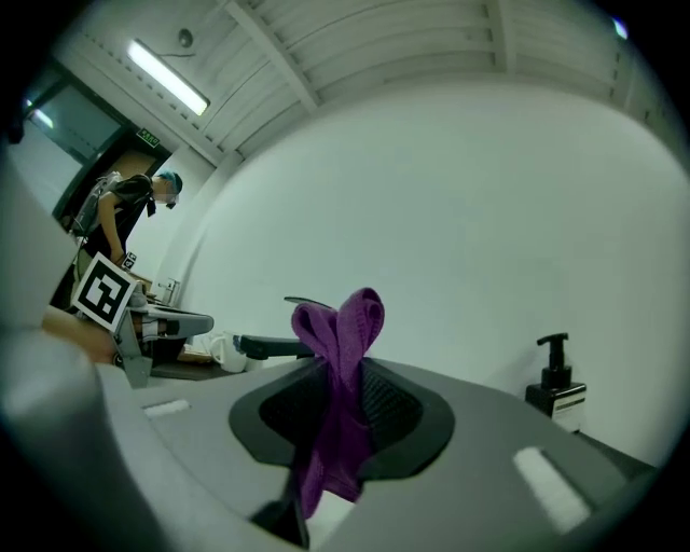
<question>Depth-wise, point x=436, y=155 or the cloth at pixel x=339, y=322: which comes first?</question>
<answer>The cloth at pixel x=339, y=322.</answer>
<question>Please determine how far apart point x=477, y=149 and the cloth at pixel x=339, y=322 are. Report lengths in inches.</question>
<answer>21.9 in.</answer>
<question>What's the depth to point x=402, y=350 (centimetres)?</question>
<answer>23.8 cm.</answer>
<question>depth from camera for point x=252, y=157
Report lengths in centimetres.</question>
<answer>129.5 cm.</answer>
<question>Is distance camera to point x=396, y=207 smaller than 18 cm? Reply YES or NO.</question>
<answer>NO.</answer>
